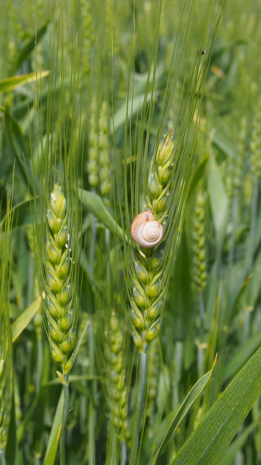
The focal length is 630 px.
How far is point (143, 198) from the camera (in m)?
0.27
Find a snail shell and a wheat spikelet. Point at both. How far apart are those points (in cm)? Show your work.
Snail shell: at (146, 230), depth ≈ 25.2 cm
Wheat spikelet: at (153, 255), depth ≈ 26.6 cm
Gap in the image plane ≈ 1.1 cm
Depth gap = 26.6 - 25.2 = 1.4 cm
Distance = √(gap in the image plane² + depth gap²) = √(1.1² + 1.4²) = 1.8 cm
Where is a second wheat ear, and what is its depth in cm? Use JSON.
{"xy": [59, 283], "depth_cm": 26.2}
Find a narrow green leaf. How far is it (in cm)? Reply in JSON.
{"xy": [184, 409], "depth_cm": 30.5}
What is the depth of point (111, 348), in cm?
37.9
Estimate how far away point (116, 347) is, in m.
0.38
